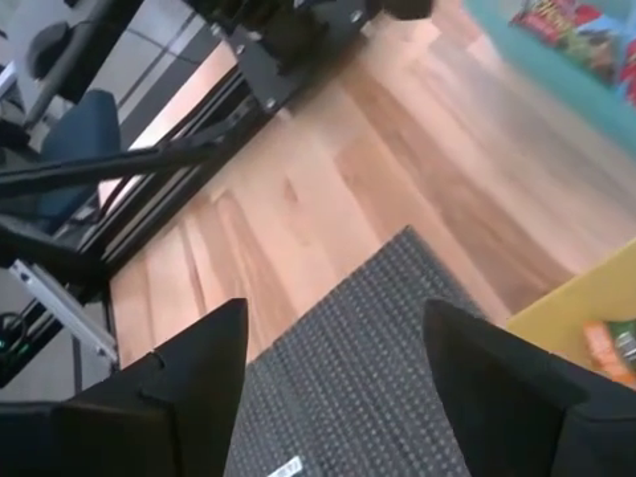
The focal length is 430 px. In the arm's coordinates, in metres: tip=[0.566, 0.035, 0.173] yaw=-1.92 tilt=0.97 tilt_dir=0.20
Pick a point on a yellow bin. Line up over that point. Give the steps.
Yellow bin: pixel (612, 277)
Going straight down, the gripper lands at: (507, 380)
Offset right in the picture ~ 0.060 m
Offset up in the picture ~ 0.033 m
Picture right, in the arm's axes = (cos(yaw), sin(yaw)) = (cos(-1.92), sin(-1.92)) = (-0.342, -0.940)
Picture up, in the arm's axes = (-sin(yaw), cos(yaw)) = (0.940, -0.342)
Move = offset right * picture right + offset up * picture up = 0.060 * (-0.342, -0.940) + 0.033 * (0.940, -0.342) = (0.010, -0.068) m
New position = tip + move = (0.566, 0.035) + (0.010, -0.068) = (0.576, -0.033) m
Length of the move = sqrt(0.010**2 + (-0.068)**2) = 0.069 m
Lined up before moving (within 0.02 m)? 0.069 >= 0.02, so no
